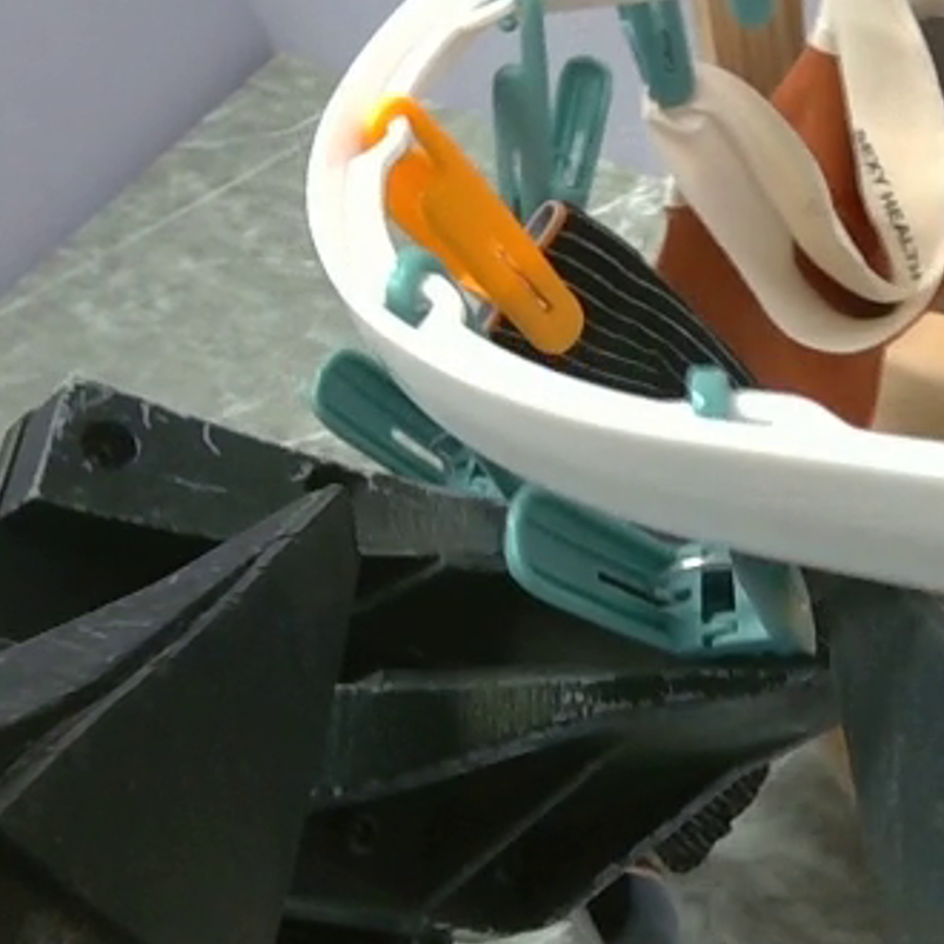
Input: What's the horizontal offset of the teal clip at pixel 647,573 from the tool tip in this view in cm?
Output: 0.9 right
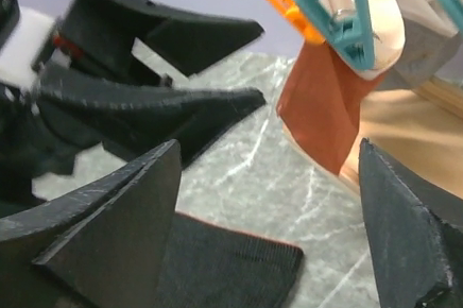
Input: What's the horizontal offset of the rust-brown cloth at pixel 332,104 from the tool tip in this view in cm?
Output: 5.9 right
